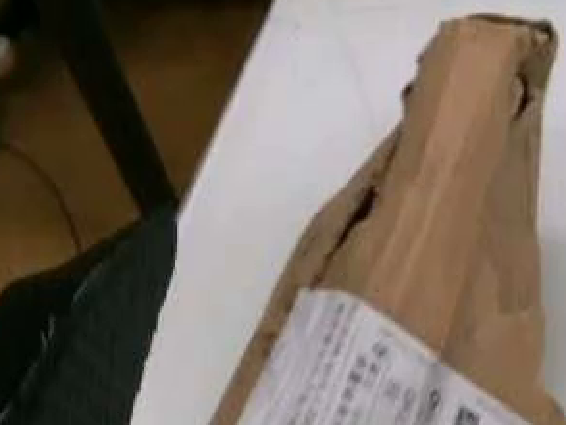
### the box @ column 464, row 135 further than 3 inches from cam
yes

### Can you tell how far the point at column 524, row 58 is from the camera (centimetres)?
roughly 16.6 centimetres

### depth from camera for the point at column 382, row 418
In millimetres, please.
roughly 150 millimetres

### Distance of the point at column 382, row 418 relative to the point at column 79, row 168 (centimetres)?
roughly 158.9 centimetres

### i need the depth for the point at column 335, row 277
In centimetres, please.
roughly 16.5 centimetres

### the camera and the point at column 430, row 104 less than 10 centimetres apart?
no

